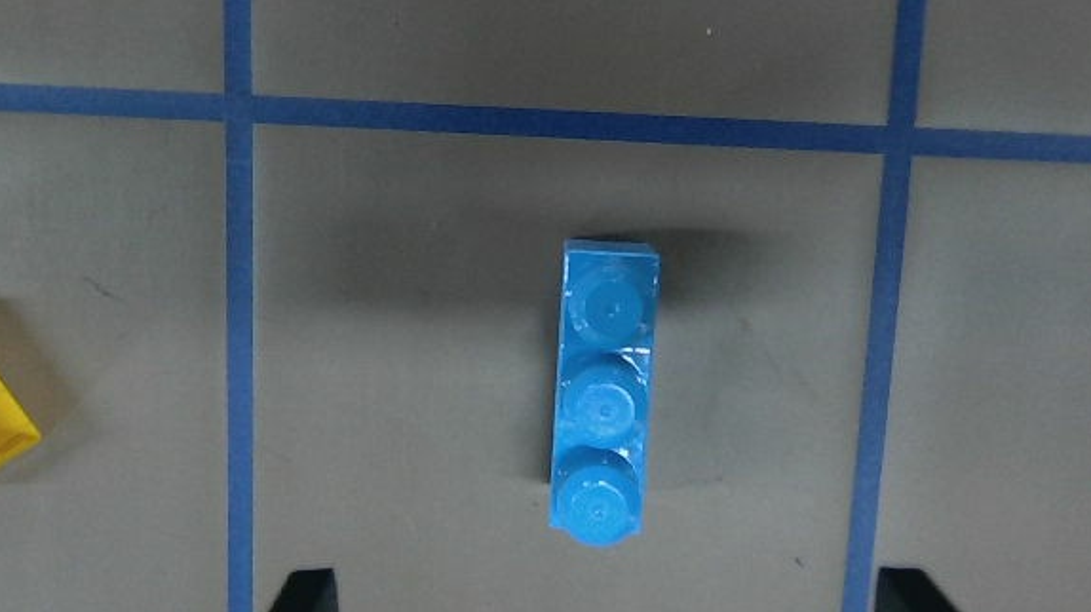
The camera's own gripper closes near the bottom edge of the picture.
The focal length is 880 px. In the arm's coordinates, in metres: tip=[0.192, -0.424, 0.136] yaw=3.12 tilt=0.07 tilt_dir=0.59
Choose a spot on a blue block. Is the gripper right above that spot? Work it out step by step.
Blue block: pixel (601, 392)
Spot straight below the gripper: (605, 409)
Error right in the image ≈ -0.001 m
Error up in the image ≈ 0.006 m
Image right, in the arm's axes = (cos(yaw), sin(yaw)) = (cos(3.12), sin(3.12)) = (-1.000, 0.022)
Image up, in the arm's axes = (-sin(yaw), cos(yaw)) = (-0.022, -1.000)
Move = error right · image right + error up · image up = -0.001 · (-1.000, 0.022) + 0.006 · (-0.022, -1.000) = (0.001, -0.006) m
Target = tip + move = (0.192, -0.424) + (0.001, -0.006) = (0.193, -0.430) m
Distance to move = √(0.001² + (-0.006)²) = 0.006 m
Lined up (within 0.02 m)? 0.006 < 0.02, so yes
